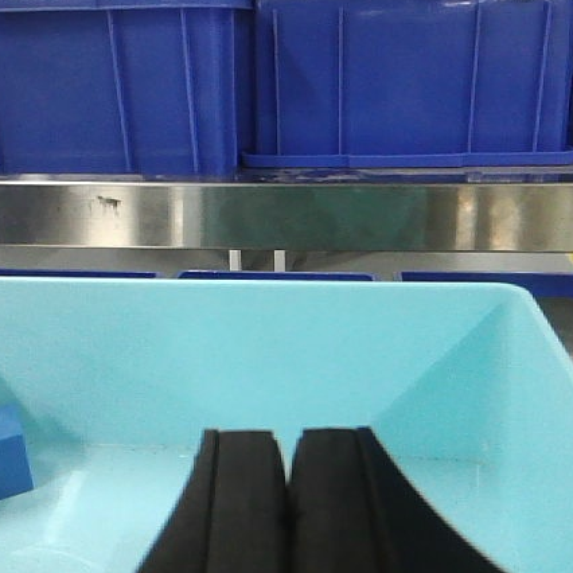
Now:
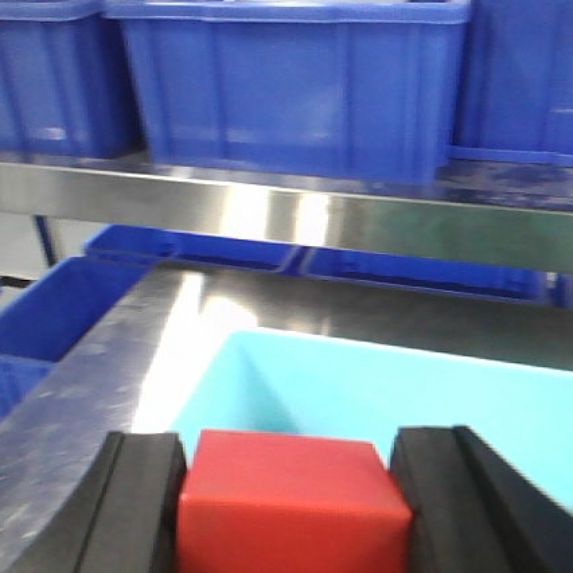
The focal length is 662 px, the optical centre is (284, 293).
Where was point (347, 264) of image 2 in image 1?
hidden
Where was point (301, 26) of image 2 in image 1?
[67, 18]
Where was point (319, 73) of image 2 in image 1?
[92, 68]
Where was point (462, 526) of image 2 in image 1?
on the gripper
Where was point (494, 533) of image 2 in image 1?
on the gripper
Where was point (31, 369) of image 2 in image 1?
out of view
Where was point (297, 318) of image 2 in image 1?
hidden
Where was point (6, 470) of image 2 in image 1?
out of view
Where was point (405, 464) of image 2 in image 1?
on the gripper
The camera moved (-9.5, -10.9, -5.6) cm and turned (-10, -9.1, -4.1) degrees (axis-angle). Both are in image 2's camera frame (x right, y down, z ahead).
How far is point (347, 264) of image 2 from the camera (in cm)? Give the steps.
Match in image 1: hidden, so can't triangulate
Depth ~ 117.5 cm
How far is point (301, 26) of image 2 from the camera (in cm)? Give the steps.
Match in image 1: (67, 18)
Lens distortion: small
Without the rotation = (67, 18) rotated by (10, 9.1, 4.1) degrees = (189, -128)
Parallax in y = -128 - 26 = -154 px
Pixels from centre = -128 - 293 = -421 px
Depth = (focal length * move down - pixels from centre * move ahead) / parallax = (662 * (-10.9) - (-421) * (-5.6)) / (-154) = (-7215.8 - 2357.6) / (-154) = -9573.4 / (-154) = 62.2 cm
